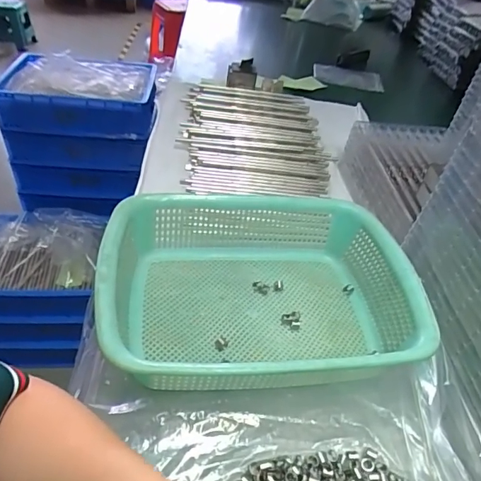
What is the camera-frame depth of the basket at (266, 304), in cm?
43.3
